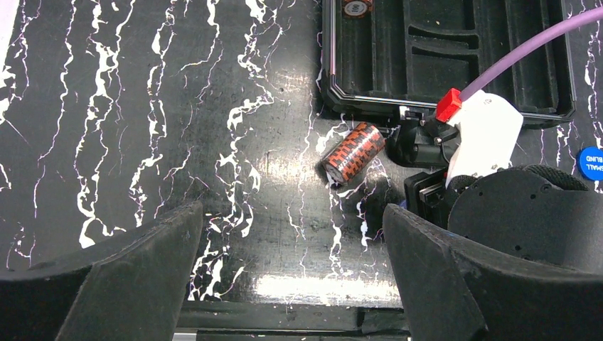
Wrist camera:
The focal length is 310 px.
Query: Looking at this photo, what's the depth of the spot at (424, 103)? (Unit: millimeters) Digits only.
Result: 344
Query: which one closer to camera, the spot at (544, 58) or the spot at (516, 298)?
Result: spot at (516, 298)
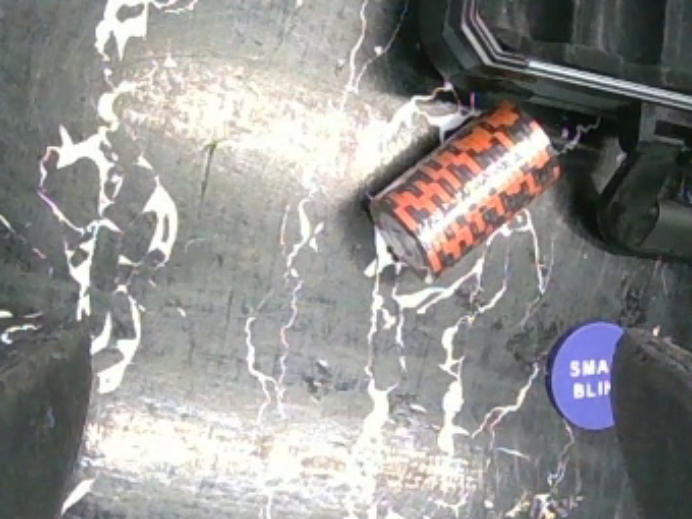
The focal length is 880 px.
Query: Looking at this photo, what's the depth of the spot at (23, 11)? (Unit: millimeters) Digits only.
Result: 309
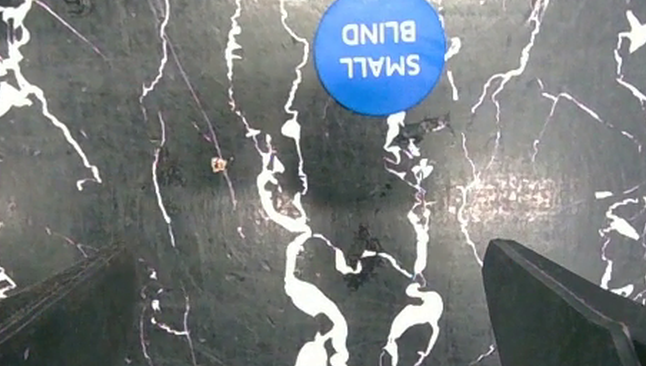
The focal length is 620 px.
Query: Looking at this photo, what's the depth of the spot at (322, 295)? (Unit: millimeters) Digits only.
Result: 256
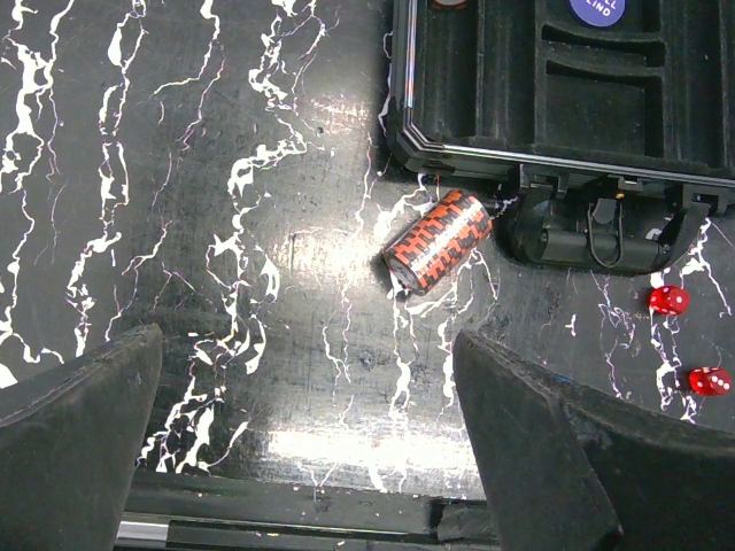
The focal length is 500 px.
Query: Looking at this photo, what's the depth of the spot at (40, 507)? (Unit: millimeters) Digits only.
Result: 77
